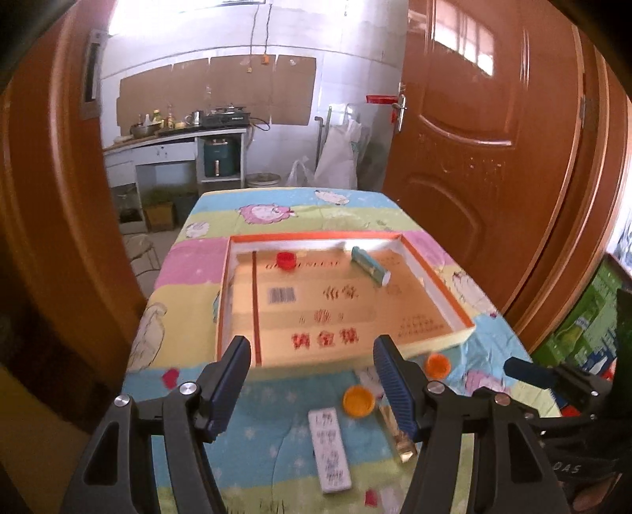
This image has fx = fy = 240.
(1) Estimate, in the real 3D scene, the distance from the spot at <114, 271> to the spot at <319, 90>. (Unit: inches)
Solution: 84.6 in.
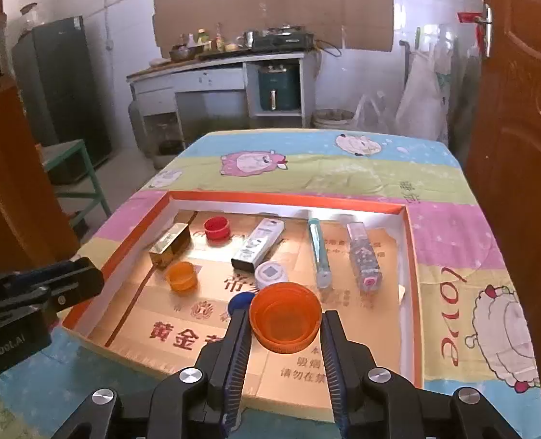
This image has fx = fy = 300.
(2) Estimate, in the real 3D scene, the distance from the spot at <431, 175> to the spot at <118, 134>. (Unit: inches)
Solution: 116.5 in.
